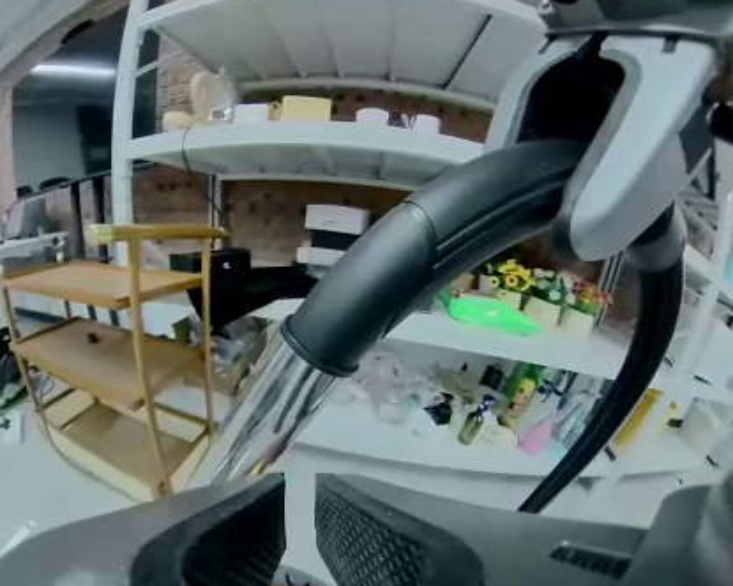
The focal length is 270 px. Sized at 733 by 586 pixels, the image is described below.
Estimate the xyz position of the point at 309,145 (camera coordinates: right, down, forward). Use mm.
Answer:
(-114, -339, 578)

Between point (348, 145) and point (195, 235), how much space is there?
15.12 inches

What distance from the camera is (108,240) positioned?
27.8 cm

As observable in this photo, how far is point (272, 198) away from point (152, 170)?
723mm

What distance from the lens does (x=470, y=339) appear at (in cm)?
67.5

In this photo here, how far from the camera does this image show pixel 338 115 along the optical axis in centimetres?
111.4

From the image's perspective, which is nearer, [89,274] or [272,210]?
[89,274]

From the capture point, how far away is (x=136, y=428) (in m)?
0.673

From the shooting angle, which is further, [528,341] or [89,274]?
[528,341]

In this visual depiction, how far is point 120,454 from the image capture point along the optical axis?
54.5cm

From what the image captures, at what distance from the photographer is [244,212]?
3.953ft

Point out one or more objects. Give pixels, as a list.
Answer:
- handle (472, 230)
- metal wand (260, 405)

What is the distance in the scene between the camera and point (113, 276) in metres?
0.468

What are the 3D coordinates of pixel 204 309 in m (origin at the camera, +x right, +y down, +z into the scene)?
(-0.396, 0.030, 0.578)

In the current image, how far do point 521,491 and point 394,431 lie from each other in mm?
603

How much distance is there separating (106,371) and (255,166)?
2.823 feet

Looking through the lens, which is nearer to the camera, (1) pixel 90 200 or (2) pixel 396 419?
(2) pixel 396 419

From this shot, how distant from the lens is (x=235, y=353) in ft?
2.619
